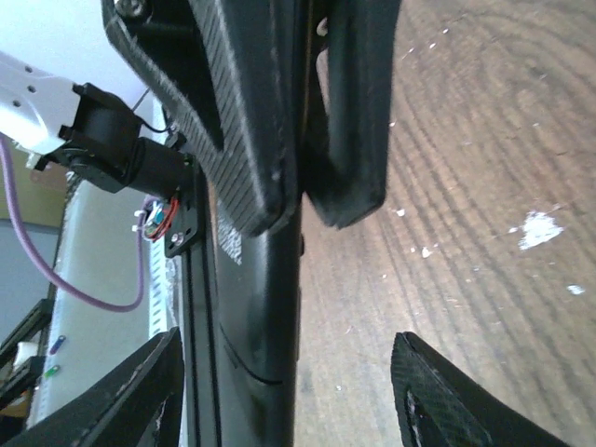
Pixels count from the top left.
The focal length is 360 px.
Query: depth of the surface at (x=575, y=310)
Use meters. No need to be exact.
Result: Around 0.16 m.
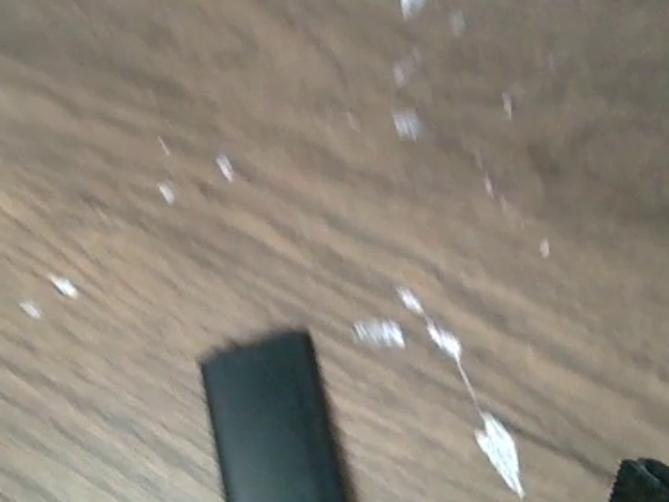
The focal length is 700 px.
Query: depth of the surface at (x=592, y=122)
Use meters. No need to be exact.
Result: Around 0.22 m.
